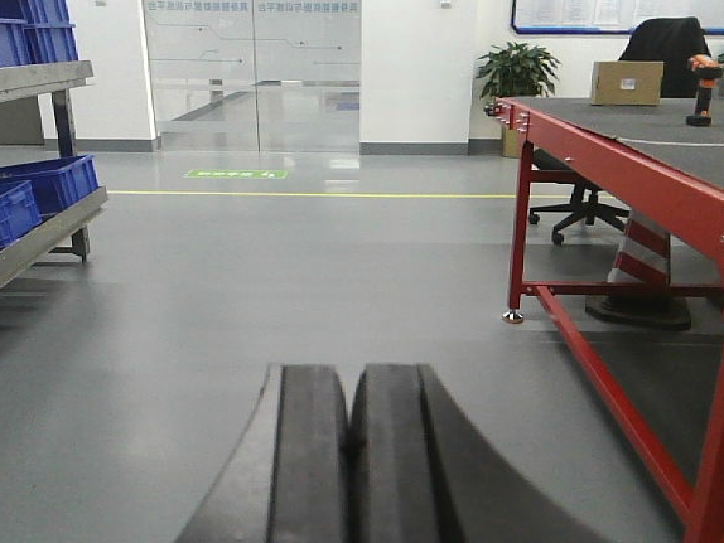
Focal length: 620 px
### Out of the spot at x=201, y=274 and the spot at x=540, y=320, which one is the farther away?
spot at x=201, y=274

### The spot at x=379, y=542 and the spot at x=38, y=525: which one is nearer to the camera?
spot at x=379, y=542

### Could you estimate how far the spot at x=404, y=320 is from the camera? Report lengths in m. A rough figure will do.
2.3

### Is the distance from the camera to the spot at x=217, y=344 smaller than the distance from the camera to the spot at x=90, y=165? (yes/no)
yes

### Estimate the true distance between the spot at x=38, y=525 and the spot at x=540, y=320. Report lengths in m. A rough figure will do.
1.7

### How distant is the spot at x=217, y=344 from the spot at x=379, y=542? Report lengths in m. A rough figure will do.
2.1

